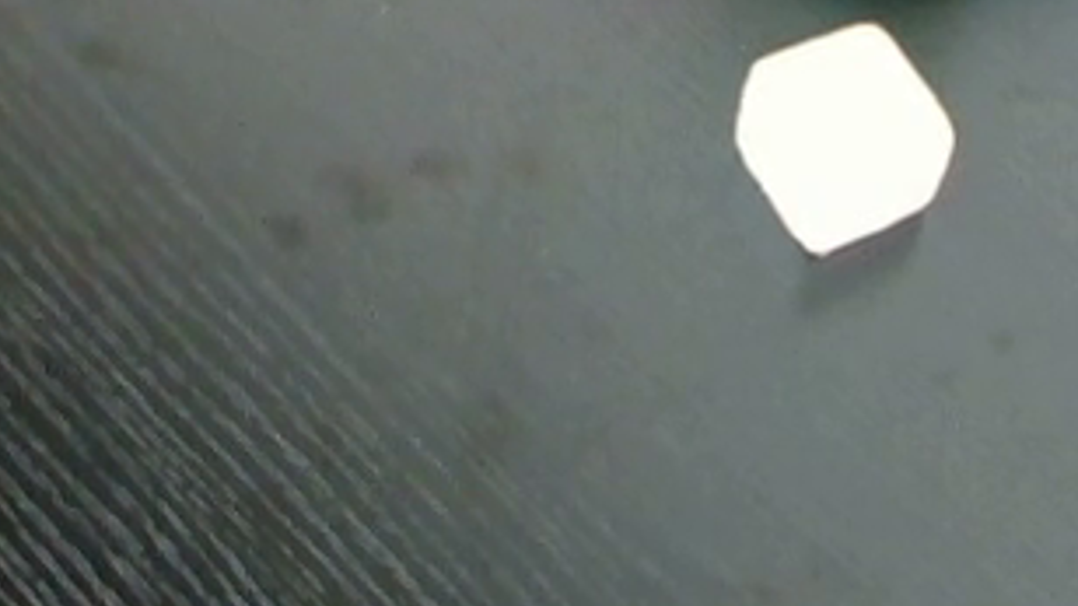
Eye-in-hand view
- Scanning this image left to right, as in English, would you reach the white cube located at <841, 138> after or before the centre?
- After
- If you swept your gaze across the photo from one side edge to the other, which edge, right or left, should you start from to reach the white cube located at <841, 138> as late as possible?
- Left
